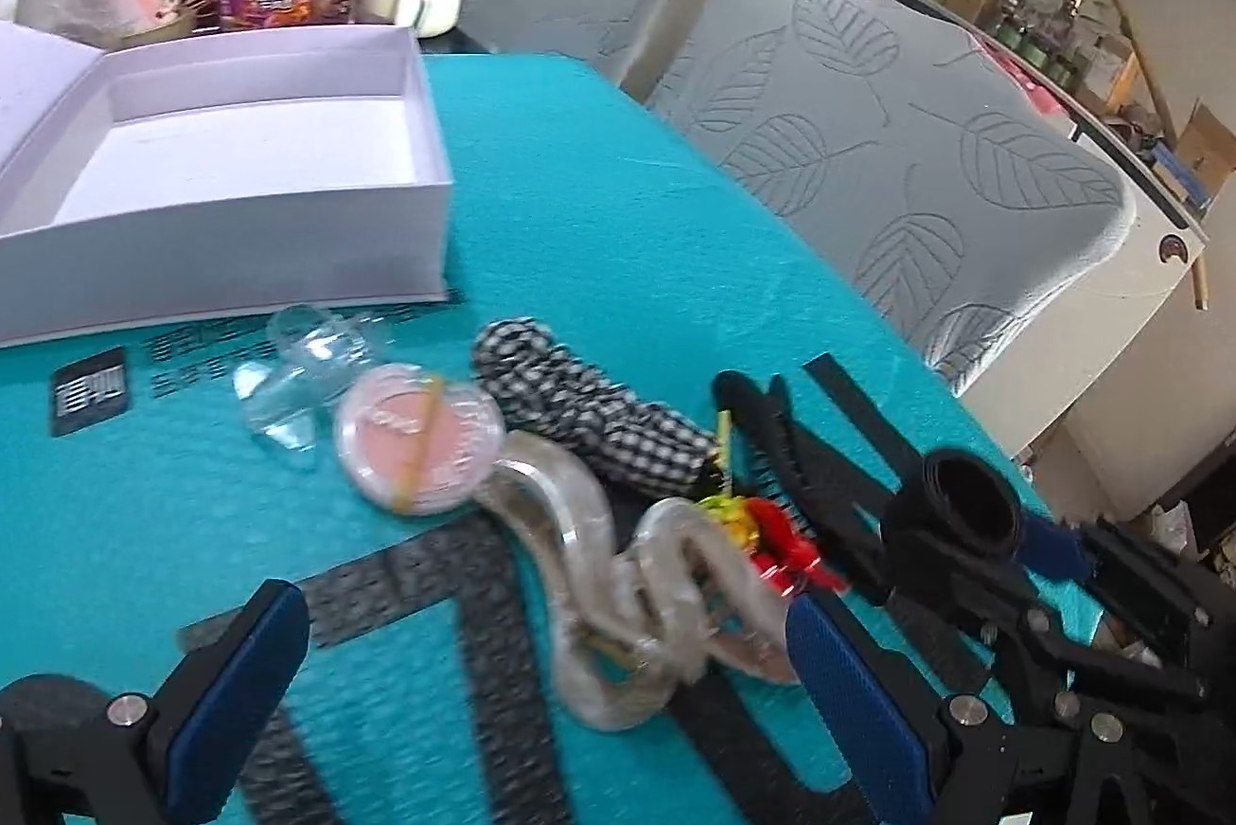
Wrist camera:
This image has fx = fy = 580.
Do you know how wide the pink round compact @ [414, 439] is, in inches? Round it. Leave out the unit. 2
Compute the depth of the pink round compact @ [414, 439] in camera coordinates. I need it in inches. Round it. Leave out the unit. 7
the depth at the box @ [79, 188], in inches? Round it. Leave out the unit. 10
